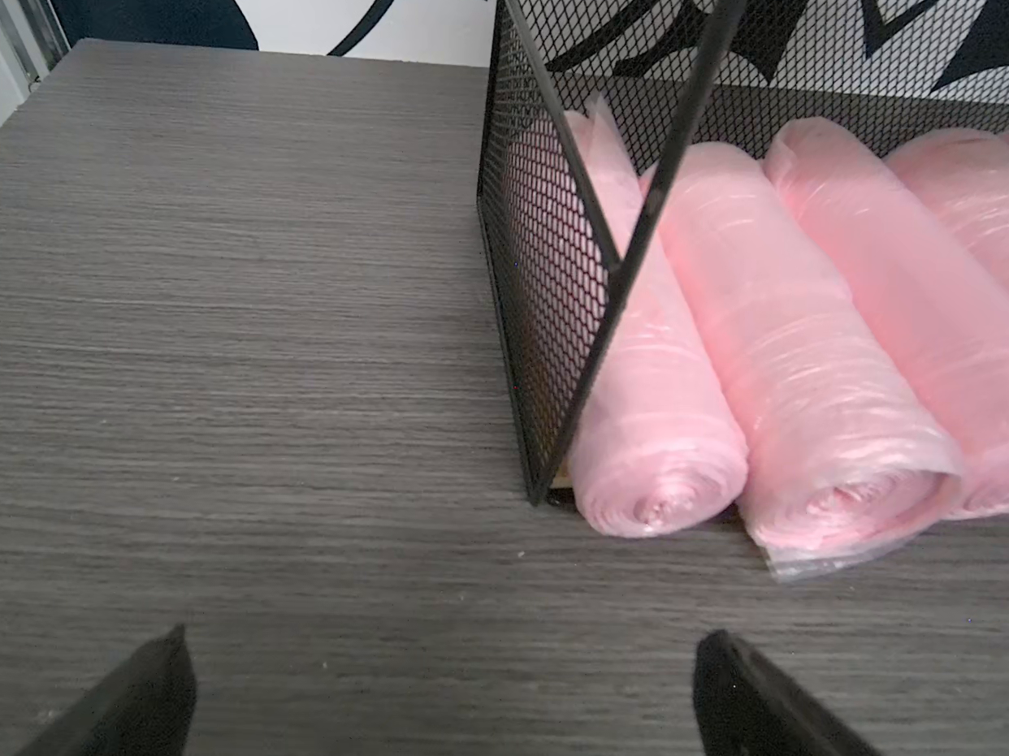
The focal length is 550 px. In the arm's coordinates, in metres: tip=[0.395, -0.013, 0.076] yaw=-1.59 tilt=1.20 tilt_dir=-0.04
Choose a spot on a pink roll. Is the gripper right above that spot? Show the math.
Pink roll: at (1000, 384)
Going straight down, the gripper lands at: (421, 740)
Gap right in the picture: about 0.154 m
Gap up in the picture: about 0.069 m
Picture right, in the arm's axes = (cos(yaw), sin(yaw)) = (cos(-1.59), sin(-1.59)) = (-0.019, -1.000)
Picture up, in the arm's axes = (-sin(yaw), cos(yaw)) = (1.000, -0.019)
Move = gap right * picture right + gap up * picture up = 0.154 * (-0.019, -1.000) + 0.069 * (1.000, -0.019) = (0.066, -0.155) m
Goal = tip + move = (0.395, -0.013) + (0.066, -0.155) = (0.461, -0.168) m
Distance to move = sqrt(0.066^2 + (-0.155)^2) = 0.168 m
Lined up (within 0.02 m)? 0.168 >= 0.02, so no
